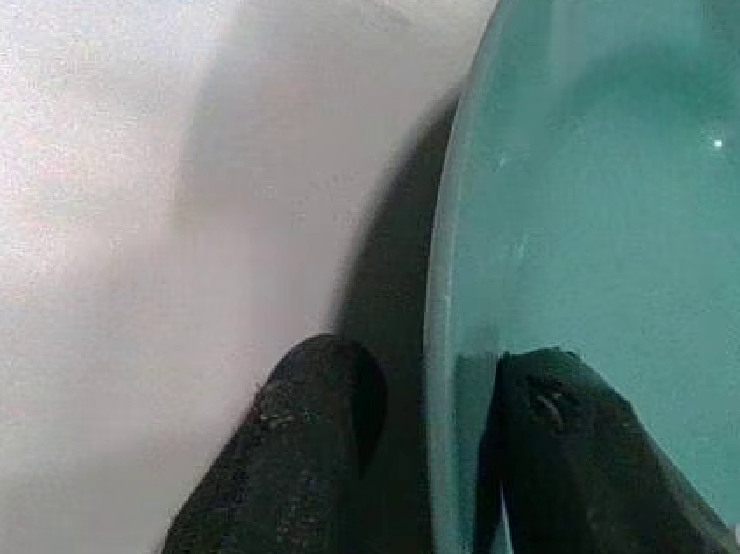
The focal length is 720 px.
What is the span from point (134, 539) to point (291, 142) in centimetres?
6.2

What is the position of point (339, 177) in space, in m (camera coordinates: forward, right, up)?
(0.116, -0.005, 0.016)

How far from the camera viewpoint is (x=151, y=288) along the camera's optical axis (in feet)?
0.311

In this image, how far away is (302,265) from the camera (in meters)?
0.107

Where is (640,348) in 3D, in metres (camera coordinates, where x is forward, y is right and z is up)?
(0.144, 0.054, -0.014)

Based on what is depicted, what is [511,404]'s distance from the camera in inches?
3.31

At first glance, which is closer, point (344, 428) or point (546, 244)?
point (344, 428)

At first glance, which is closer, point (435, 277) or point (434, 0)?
point (435, 277)

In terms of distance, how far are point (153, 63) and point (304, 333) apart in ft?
0.145

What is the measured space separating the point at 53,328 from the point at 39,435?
0.042ft

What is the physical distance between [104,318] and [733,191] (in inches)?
6.14

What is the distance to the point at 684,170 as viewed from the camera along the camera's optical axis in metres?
0.168

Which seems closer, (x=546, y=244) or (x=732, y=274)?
(x=546, y=244)

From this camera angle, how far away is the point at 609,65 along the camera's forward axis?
0.140m

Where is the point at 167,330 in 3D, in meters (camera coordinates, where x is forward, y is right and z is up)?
(0.094, -0.027, -0.007)

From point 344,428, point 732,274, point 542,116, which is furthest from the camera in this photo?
point 732,274

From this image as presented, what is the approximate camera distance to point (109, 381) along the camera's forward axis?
0.289ft

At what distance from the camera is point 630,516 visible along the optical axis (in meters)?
0.065

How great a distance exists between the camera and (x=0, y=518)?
77mm

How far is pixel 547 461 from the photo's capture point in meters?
0.074

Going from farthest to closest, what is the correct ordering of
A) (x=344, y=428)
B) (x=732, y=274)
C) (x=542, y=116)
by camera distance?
(x=732, y=274), (x=542, y=116), (x=344, y=428)

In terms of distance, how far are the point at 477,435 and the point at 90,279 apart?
0.052m

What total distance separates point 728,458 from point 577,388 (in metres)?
0.099
